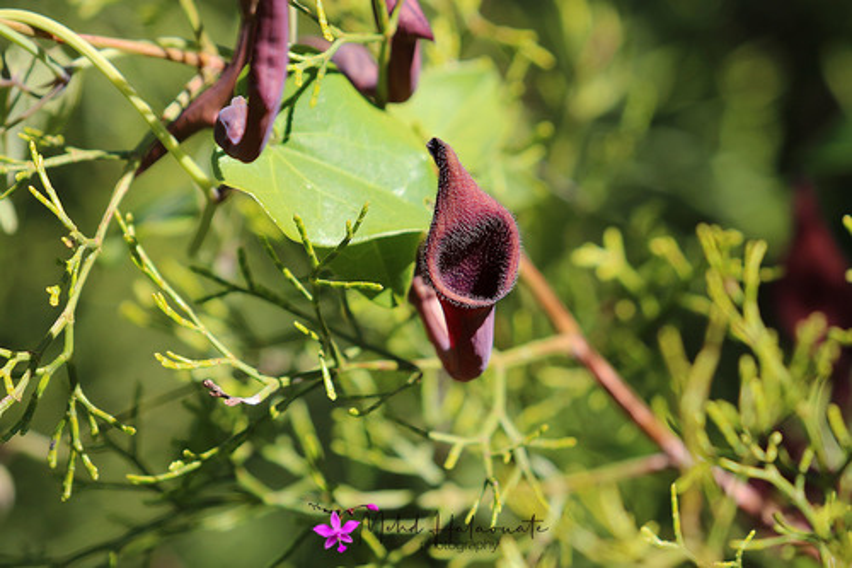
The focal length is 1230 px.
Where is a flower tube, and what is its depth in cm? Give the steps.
Position in the image: (464, 268)
Edge pixels: (452, 149), (462, 379)
Size in the image = √((462 - 452)² + (379 - 149)²) = 230 px
Real size ≈ 2.9 cm
Distance from the camera = focal length × real size / size in the image = 1230 × 2.9 / 230 = 15.5 cm
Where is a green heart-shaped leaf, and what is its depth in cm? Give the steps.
Position in the image: (338, 168)
Edge pixels: (217, 152), (437, 185)
Size in the image = √((437 - 217)² + (185 - 152)²) = 222 px
Real size ≈ 2.9 cm
Distance from the camera = focal length × real size / size in the image = 1230 × 2.9 / 222 = 16.1 cm
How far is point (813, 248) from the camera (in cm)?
23.1
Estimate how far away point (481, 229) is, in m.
0.150
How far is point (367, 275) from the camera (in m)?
0.161
